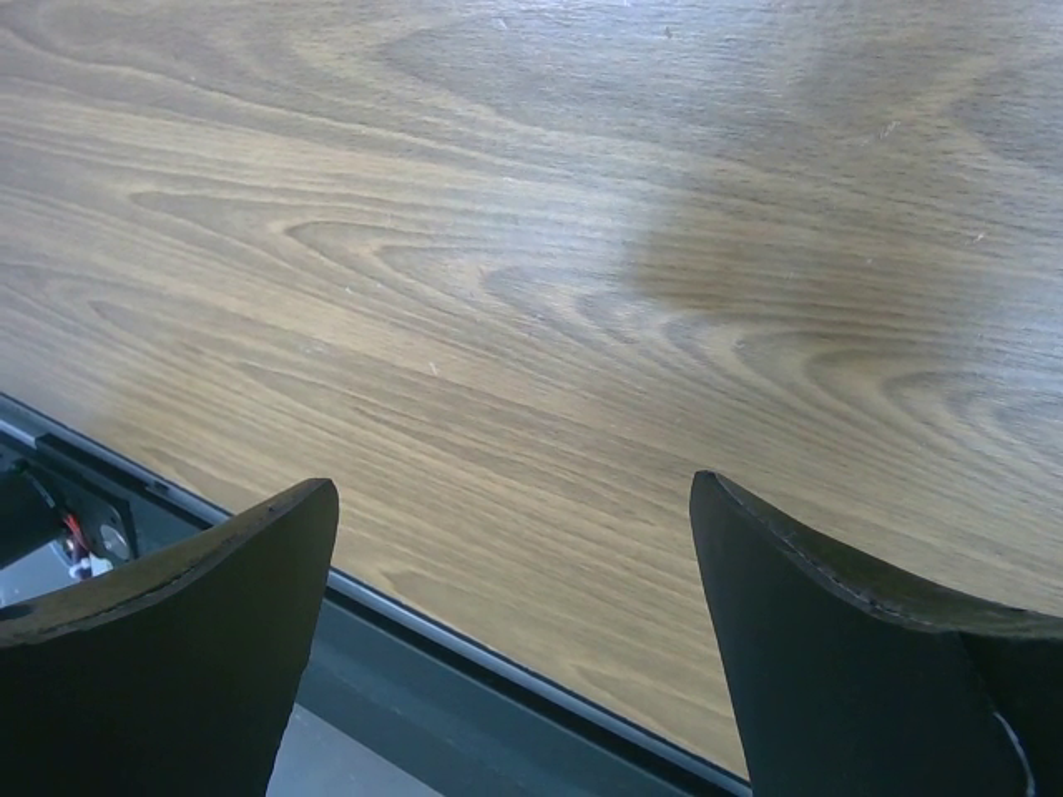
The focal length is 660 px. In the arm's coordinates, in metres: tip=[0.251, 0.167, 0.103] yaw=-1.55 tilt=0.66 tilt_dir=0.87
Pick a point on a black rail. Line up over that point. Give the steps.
Black rail: pixel (499, 664)
Where the gripper would land: (637, 372)
Offset right in the image ≈ -0.064 m
Offset up in the image ≈ -0.171 m
Image right, in the arm's axes = (cos(yaw), sin(yaw)) = (cos(-1.55), sin(-1.55)) = (0.021, -1.000)
Image up, in the arm's axes = (-sin(yaw), cos(yaw)) = (1.000, 0.021)
Move = offset right × image right + offset up × image up = -0.064 × (0.021, -1.000) + (-0.171) × (1.000, 0.021) = (-0.172, 0.060) m
New position = tip + move = (0.251, 0.167) + (-0.172, 0.060) = (0.079, 0.227) m
Length of the move = √((-0.172)² + 0.060²) = 0.182 m
Lined up before the move (within 0.02 m)? 0.182 ≥ 0.02, so no
